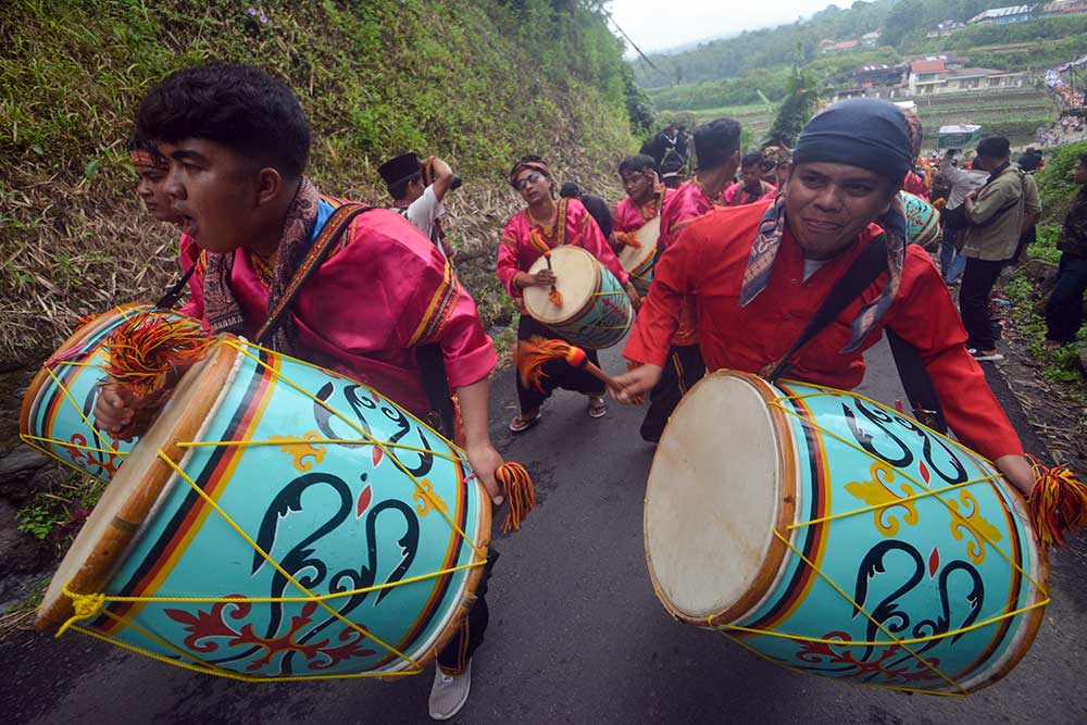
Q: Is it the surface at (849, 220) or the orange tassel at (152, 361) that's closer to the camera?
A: orange tassel at (152, 361)
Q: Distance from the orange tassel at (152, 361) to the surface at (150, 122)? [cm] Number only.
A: 39.5
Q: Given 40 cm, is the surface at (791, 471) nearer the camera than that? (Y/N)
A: N
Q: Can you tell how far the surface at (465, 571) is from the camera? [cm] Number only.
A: 110.4
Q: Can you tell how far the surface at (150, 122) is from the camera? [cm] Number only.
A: 99.6
